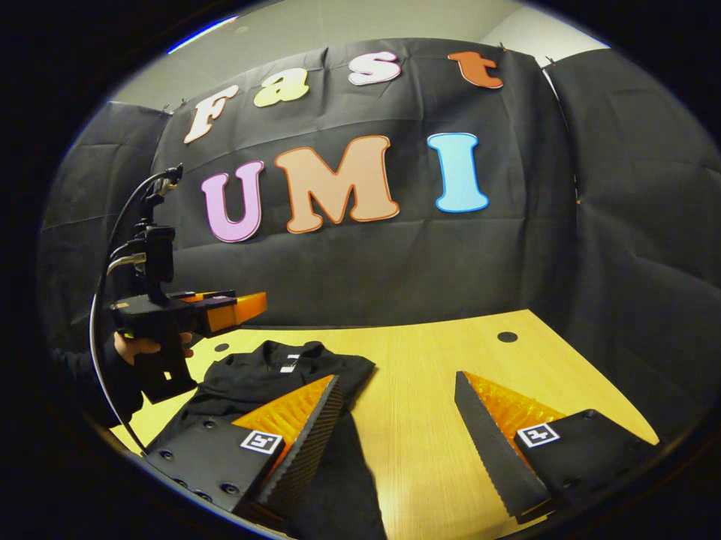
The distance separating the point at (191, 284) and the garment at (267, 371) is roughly 0.66 m.
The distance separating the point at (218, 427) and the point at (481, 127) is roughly 0.90 m.
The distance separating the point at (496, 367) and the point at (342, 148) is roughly 0.79 m.
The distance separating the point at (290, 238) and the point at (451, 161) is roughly 0.56 m.
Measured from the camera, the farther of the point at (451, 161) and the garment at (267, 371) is the point at (451, 161).
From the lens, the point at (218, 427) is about 0.07 m away.
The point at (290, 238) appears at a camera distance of 0.77 m.
